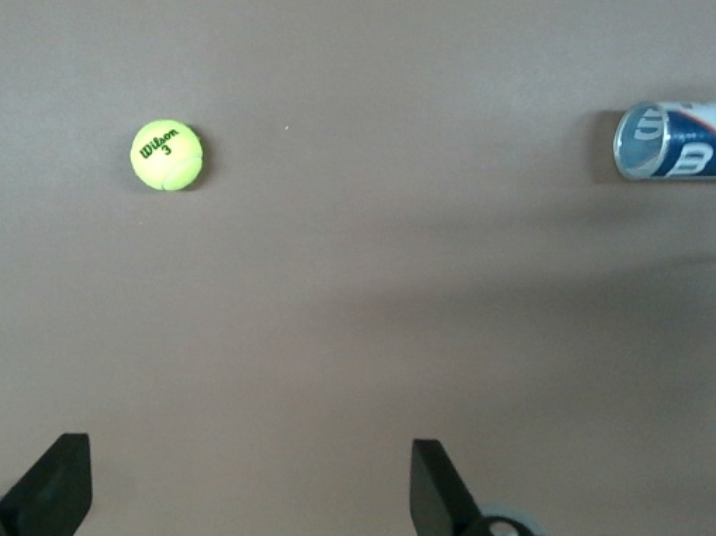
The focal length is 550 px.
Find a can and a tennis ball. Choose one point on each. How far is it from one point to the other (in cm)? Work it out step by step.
Can: at (664, 141), depth ≈ 52.0 cm
Tennis ball: at (166, 152), depth ≈ 51.3 cm
Offset in the image plane ≈ 47.7 cm
Depth offset = 52.0 − 51.3 = 0.7 cm
Total distance = √(offset in the image plane² + depth offset²) = √(47.7² + 0.7²) = 47.7 cm
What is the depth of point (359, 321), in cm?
60.2
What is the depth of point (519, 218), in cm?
58.5
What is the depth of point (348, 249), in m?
0.588
